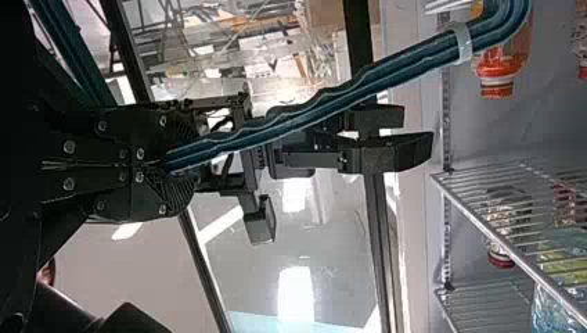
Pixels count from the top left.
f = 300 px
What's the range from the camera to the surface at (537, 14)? 0.509 m
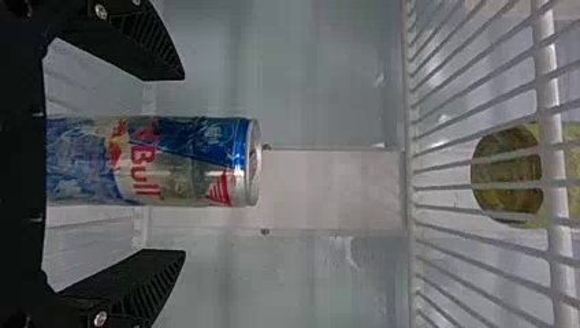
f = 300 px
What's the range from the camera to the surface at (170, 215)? 0.316 m
